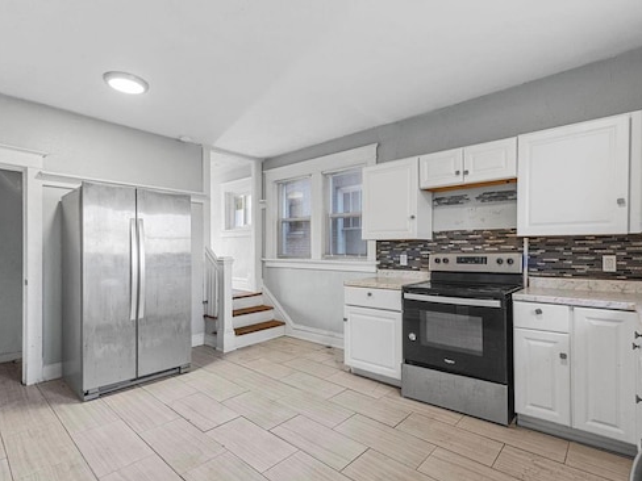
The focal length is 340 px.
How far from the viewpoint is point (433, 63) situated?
8.20 feet

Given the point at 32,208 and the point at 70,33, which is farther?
the point at 32,208

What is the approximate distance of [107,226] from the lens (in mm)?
2815

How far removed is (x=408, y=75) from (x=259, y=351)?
315 centimetres

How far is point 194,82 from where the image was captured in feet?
8.76

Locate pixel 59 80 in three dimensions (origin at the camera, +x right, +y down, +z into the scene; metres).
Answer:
(-2.00, -1.22, 2.60)

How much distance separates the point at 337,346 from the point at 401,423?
177cm

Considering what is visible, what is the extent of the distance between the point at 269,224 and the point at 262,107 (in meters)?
2.04

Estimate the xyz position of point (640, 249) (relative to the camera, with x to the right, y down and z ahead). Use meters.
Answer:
(2.10, 0.06, 2.33)

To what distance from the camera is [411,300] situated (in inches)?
108

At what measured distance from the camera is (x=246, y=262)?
232 inches

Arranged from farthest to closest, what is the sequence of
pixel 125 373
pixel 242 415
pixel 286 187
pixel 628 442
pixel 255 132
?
pixel 286 187
pixel 255 132
pixel 125 373
pixel 242 415
pixel 628 442

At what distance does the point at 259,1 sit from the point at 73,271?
2589mm

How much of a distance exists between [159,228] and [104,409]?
5.00 ft

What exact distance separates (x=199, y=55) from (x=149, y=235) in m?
1.58

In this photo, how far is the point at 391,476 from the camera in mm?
1811

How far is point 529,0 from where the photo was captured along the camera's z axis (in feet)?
6.18

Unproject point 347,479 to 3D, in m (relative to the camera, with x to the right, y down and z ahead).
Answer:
(0.14, 1.26, 1.79)

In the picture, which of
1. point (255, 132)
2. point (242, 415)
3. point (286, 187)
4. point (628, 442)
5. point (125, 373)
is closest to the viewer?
point (628, 442)

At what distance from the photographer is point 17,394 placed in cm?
273

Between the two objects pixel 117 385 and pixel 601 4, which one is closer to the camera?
pixel 601 4

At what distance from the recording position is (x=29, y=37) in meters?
2.07

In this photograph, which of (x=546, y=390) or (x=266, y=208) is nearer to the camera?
(x=546, y=390)
